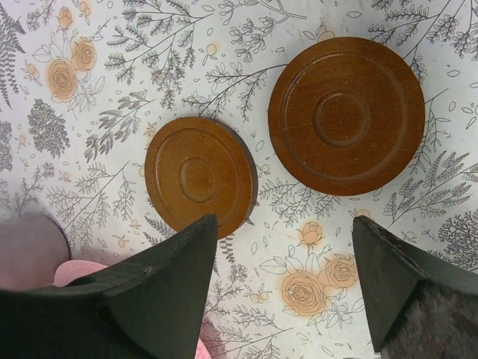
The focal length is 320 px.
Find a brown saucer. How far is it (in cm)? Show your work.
Pixel: (345, 112)
Edges: (346, 37), (346, 194)
Size in pixels = 194 - 37 = 157 px
Real size ≈ 10.7 cm
Distance = focal length * real size / size in pixels = 320 * 10.7 / 157 = 21.8 cm
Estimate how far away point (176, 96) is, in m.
0.28
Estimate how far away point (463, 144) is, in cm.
21.2
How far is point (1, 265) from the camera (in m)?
0.30
